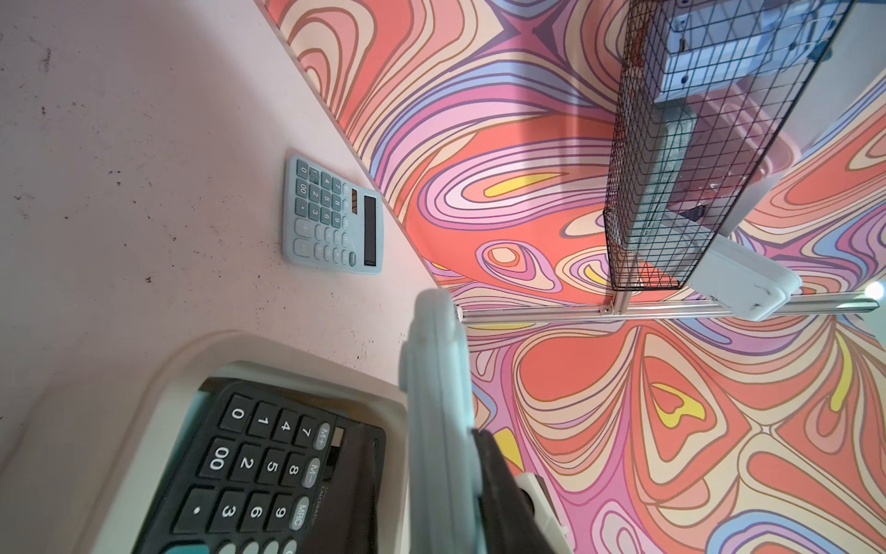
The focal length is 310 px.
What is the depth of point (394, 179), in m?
0.570
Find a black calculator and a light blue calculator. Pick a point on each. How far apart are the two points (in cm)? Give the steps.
Black calculator: pixel (250, 474), depth ~ 17.9 cm
Light blue calculator: pixel (333, 231), depth ~ 39.4 cm
Offset in the image plane ~ 16.0 cm
Depth offset = 39.4 - 17.9 = 21.5 cm
Straight-line distance = sqrt(offset in the image plane**2 + depth offset**2) = sqrt(16.0**2 + 21.5**2) = 26.8 cm
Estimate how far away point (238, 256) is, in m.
0.292
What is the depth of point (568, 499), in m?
0.683
